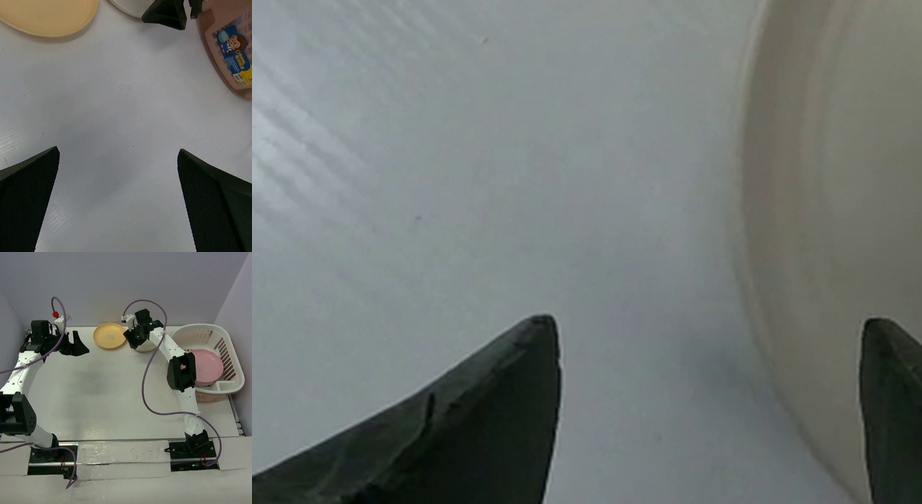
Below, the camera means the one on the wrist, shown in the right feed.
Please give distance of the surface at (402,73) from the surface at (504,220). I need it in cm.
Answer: About 3.6 cm
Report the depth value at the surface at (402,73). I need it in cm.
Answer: About 19.6 cm
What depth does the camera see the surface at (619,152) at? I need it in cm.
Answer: About 19.5 cm
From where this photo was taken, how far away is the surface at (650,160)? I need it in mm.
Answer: About 195 mm
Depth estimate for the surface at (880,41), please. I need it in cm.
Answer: About 18.1 cm
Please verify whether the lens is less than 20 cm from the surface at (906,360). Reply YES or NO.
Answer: YES
